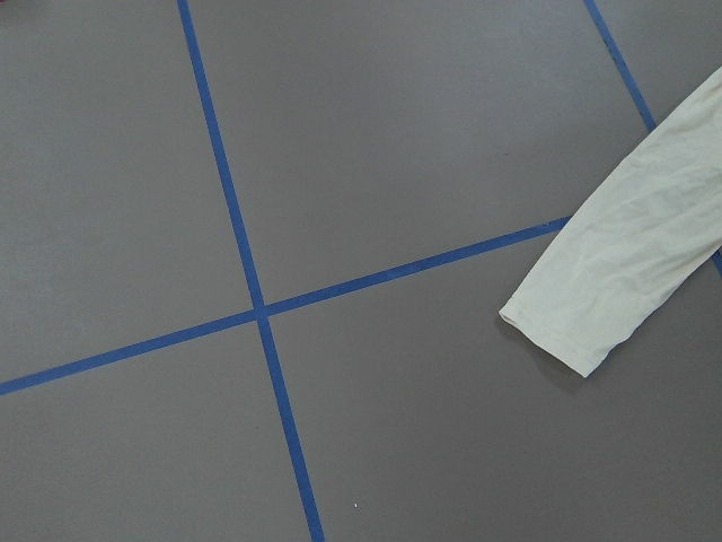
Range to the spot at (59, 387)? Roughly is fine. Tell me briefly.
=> Depth: 44 cm.
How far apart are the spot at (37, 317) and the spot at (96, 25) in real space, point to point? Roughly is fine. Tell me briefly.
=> approx 30 cm
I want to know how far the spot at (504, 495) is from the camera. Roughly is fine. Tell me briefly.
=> Roughly 42 cm from the viewpoint.
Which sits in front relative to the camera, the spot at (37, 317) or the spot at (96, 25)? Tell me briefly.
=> Should be the spot at (37, 317).
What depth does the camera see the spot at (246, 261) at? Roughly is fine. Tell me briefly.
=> Looks like 47 cm.
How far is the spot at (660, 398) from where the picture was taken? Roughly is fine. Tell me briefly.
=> Roughly 44 cm.
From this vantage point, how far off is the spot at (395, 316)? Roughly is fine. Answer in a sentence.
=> I'd say 46 cm.
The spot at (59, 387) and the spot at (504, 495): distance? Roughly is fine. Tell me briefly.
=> Around 38 cm.
